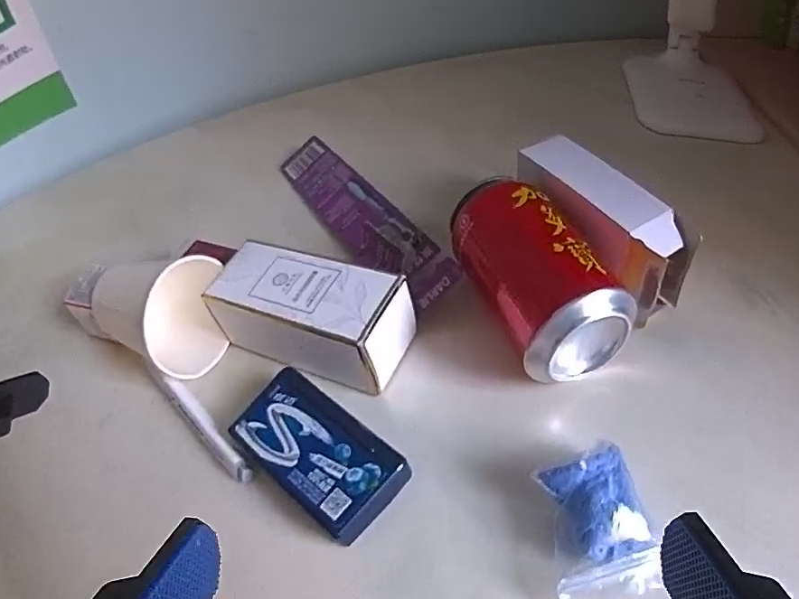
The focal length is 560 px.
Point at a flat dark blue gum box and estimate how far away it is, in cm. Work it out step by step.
Pixel: (320, 456)
Opposite edges: (285, 491), (353, 416)
Size in the image = sqrt((353 - 285)**2 + (491 - 416)**2) = 101 px
Actual size ~ 4.9 cm
Depth = focal length * actual size / size in the image = 560 * 4.9 / 101 = 27.2 cm
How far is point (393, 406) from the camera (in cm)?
29.6
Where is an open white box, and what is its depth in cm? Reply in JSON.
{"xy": [600, 194], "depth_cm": 28.3}
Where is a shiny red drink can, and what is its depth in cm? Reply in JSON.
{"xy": [546, 285], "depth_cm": 25.0}
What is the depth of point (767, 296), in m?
0.30
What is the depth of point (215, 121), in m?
0.52
